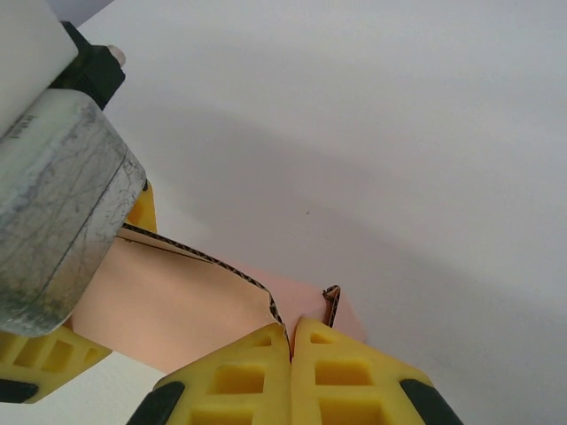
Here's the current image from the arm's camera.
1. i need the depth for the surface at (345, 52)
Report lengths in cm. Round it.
34 cm.
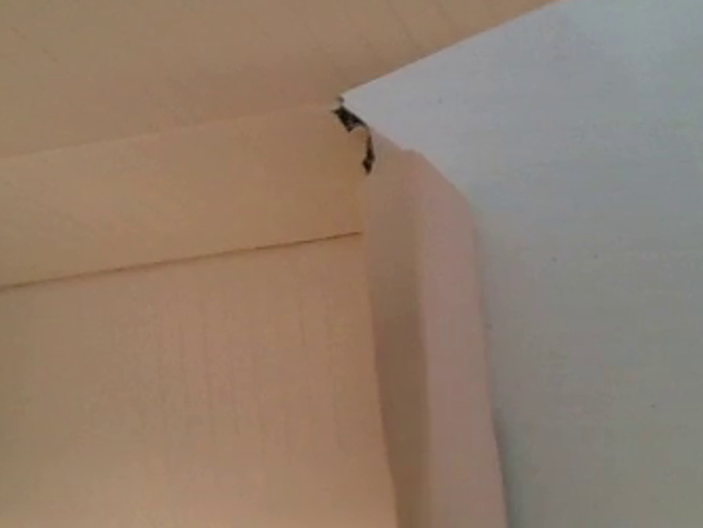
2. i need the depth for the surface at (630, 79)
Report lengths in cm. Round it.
12 cm.
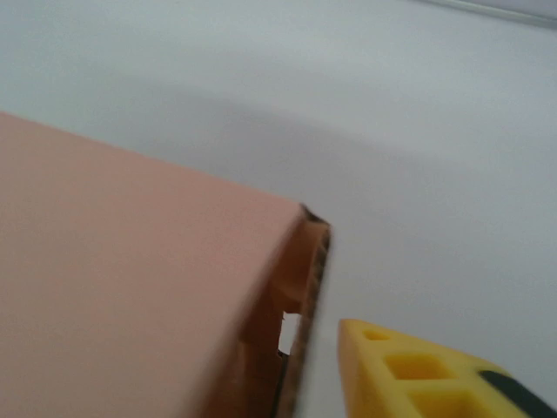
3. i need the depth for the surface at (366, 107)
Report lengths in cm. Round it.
31 cm.
